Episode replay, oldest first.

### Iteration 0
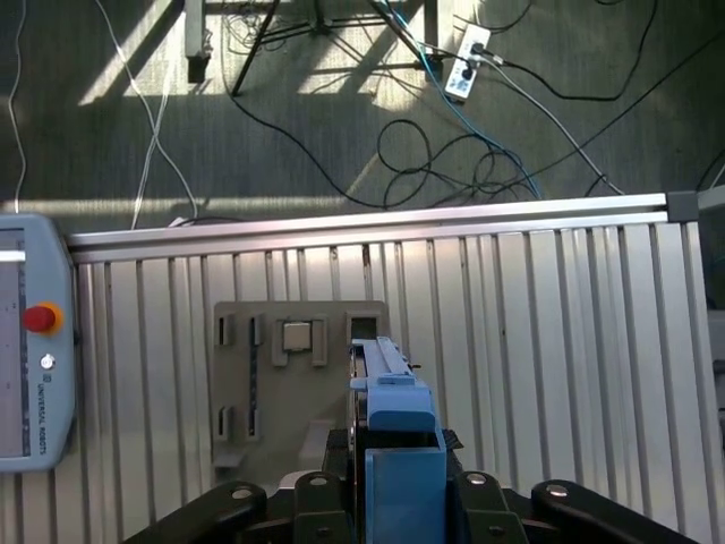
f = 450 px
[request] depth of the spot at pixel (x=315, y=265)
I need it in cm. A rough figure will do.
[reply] Its depth is about 55 cm.
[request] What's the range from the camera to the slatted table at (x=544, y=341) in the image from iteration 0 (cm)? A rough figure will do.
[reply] Depth: 55 cm.
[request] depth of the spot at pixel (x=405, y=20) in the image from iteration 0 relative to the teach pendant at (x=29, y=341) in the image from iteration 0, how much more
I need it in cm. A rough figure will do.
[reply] The spot at pixel (x=405, y=20) in the image from iteration 0 is 90 cm farther back.

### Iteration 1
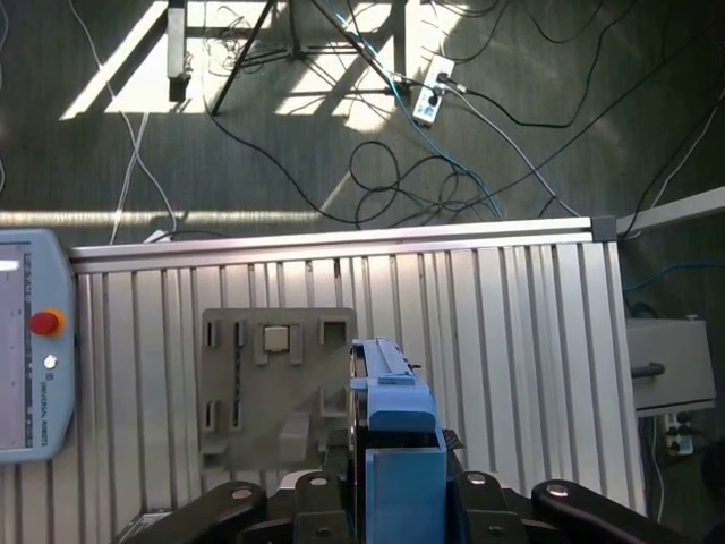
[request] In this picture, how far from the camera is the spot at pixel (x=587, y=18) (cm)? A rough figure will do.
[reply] 160 cm or so.

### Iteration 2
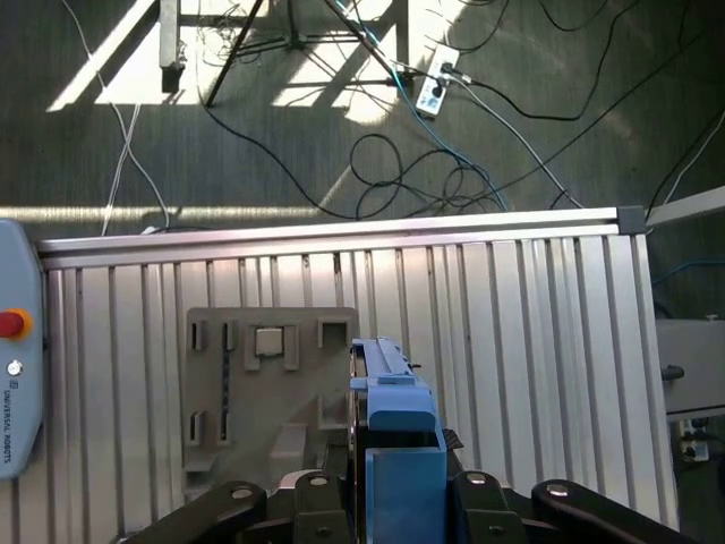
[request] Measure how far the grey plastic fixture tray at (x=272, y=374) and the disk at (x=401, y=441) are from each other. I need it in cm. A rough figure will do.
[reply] Looks like 44 cm.
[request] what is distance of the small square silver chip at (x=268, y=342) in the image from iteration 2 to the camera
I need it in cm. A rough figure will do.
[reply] About 54 cm from the camera.
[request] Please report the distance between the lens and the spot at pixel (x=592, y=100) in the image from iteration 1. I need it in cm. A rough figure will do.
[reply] I'd estimate 159 cm.
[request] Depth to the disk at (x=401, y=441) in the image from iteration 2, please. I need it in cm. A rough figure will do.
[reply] Somewhere near 13 cm.
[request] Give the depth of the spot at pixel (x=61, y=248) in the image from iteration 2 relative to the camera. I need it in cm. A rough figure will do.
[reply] I'd say 55 cm.
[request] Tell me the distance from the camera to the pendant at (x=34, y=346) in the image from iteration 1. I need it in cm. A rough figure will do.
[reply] 57 cm from the camera.
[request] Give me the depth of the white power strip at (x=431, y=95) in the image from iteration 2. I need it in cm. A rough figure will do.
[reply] It's roughly 146 cm from the lens.
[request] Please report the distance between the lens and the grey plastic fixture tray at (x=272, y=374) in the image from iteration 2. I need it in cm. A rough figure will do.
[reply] Approximately 55 cm.
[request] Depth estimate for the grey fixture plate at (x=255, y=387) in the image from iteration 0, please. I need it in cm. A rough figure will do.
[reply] About 53 cm.
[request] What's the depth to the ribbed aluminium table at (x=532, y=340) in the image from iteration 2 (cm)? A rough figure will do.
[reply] The ribbed aluminium table at (x=532, y=340) in the image from iteration 2 sits about 58 cm away.
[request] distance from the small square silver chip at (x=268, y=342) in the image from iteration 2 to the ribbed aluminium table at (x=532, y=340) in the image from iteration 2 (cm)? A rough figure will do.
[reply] Roughly 34 cm.
